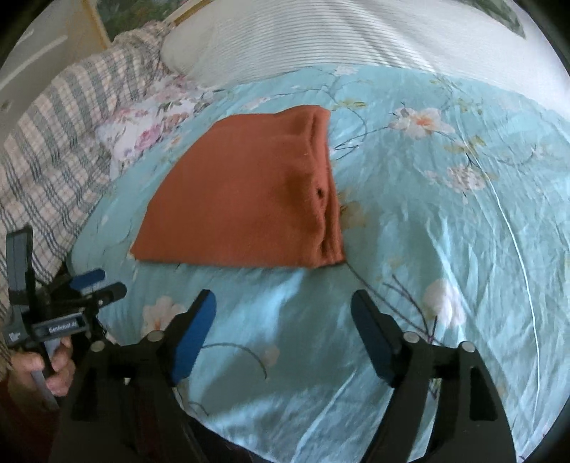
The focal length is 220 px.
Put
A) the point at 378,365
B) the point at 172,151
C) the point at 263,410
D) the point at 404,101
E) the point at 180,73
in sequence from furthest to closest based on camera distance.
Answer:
the point at 180,73, the point at 172,151, the point at 404,101, the point at 263,410, the point at 378,365

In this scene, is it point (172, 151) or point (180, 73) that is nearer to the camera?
point (172, 151)

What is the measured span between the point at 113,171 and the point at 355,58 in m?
0.77

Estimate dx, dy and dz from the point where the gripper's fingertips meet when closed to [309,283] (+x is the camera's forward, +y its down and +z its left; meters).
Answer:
(0.037, 0.001, -0.019)

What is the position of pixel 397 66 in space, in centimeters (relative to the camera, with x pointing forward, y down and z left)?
(37.2, -42.6, -28.9)

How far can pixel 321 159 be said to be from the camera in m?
0.21

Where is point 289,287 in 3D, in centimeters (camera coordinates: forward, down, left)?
(17.0, 4.1, -0.5)

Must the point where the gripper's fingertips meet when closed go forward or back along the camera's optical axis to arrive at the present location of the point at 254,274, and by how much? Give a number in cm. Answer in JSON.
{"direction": "forward", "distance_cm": 5.5}

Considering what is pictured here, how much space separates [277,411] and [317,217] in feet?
0.48

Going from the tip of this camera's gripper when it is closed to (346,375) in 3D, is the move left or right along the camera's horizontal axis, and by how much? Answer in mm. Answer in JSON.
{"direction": "right", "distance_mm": 36}

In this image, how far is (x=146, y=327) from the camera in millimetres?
178

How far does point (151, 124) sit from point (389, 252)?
727 millimetres

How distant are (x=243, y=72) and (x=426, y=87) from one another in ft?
1.73

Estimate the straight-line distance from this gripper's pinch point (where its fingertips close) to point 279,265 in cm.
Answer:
3.8

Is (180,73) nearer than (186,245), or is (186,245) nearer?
(186,245)

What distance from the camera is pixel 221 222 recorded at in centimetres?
19.5

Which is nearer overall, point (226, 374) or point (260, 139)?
point (226, 374)

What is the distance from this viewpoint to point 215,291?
182 mm

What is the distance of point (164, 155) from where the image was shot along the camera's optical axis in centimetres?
46.7

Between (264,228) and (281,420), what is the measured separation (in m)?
0.14

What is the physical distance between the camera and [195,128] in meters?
0.51

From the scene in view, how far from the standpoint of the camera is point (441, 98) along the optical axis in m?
0.27

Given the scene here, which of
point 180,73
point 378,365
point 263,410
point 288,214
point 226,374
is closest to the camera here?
point 378,365

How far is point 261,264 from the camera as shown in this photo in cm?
17.0

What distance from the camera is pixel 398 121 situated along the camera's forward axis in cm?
28.0

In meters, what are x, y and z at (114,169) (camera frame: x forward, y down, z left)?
(0.518, -0.207, 0.529)

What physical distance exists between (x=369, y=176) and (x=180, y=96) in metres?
0.71
